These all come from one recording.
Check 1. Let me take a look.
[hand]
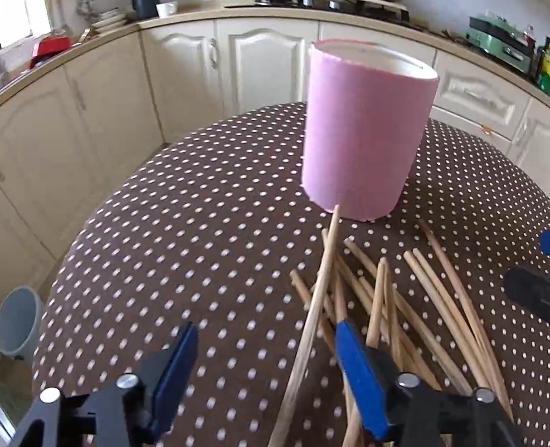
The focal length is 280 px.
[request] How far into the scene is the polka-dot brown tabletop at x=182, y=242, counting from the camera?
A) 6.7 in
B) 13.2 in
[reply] A
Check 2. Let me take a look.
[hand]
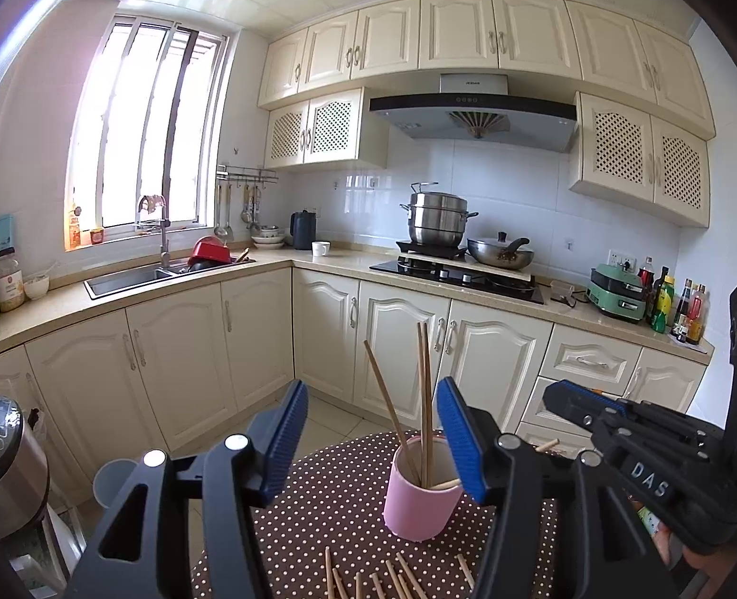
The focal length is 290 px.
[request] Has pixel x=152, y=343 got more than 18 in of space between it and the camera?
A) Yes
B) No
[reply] A
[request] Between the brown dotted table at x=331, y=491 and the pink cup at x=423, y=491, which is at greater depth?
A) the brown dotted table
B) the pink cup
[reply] A
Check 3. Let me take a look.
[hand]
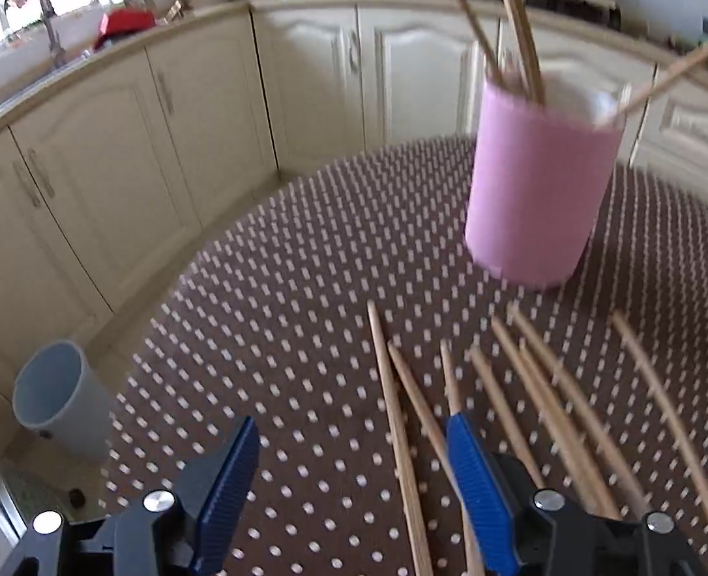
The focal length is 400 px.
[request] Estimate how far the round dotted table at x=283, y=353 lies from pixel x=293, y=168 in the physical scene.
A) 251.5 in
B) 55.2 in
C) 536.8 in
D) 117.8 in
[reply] B
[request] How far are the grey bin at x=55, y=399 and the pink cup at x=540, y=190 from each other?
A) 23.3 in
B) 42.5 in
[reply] B
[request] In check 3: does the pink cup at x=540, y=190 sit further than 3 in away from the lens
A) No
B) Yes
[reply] B
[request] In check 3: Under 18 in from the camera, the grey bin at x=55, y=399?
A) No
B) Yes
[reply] A
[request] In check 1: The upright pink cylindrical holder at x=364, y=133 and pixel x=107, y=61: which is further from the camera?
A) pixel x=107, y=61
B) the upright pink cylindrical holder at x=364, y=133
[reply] A
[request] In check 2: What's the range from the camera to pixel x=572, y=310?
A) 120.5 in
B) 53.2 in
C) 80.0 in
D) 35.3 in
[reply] D
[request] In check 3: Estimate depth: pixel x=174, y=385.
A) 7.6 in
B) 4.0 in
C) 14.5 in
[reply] A
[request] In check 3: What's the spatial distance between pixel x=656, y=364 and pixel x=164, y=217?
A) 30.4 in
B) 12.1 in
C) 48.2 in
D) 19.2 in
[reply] C
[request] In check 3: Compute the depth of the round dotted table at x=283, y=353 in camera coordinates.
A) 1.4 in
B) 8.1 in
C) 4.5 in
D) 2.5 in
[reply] B
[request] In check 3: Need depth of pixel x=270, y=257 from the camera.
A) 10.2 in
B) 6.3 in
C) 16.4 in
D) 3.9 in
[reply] A
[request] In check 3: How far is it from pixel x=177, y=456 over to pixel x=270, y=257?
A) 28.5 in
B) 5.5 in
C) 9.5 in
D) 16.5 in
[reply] B
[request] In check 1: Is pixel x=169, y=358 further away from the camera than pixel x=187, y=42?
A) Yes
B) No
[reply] B
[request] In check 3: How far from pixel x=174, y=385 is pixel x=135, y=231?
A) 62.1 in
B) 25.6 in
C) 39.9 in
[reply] C
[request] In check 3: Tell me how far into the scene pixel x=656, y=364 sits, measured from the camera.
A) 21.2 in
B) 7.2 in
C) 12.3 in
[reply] B
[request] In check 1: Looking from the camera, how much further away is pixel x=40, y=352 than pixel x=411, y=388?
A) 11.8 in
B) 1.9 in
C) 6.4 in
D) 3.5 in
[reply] B
